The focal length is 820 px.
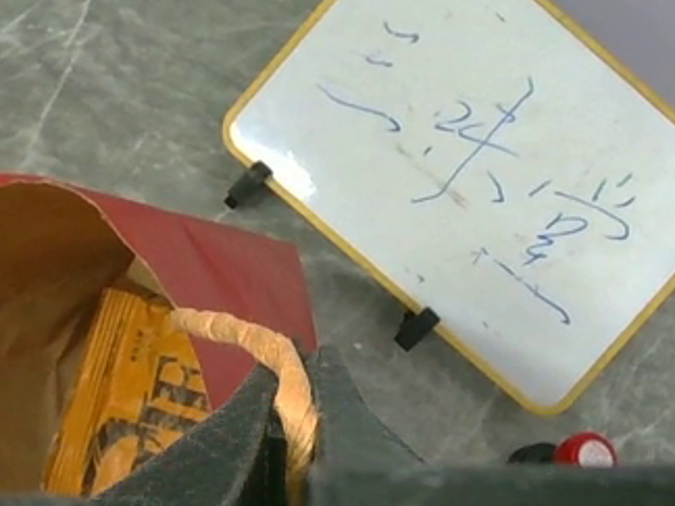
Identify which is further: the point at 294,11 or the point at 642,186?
the point at 294,11

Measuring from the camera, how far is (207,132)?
0.577 meters

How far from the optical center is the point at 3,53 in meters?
0.551

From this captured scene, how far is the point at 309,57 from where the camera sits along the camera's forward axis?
0.537m

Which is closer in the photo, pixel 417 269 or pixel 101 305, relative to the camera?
pixel 101 305

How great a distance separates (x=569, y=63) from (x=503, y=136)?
64mm

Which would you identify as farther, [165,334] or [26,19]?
[26,19]

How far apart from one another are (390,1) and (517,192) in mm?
151

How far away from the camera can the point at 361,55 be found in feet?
1.763

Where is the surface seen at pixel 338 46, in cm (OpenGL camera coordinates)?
(0.1, 13.5, -53.7)

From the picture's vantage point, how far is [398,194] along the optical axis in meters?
0.541

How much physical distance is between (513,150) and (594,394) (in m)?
0.193

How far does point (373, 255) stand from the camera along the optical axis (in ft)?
1.781

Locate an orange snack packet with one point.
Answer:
(126, 400)

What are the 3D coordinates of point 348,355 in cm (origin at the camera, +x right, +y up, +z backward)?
(0.8, -6.8, -54.6)

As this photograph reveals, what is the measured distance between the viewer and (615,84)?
537 millimetres

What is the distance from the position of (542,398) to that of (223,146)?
0.278m

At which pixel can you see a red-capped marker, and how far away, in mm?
[584, 448], 489 mm

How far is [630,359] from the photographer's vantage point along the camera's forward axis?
24.34 inches

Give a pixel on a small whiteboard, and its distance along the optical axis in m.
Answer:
[490, 161], 0.540 m
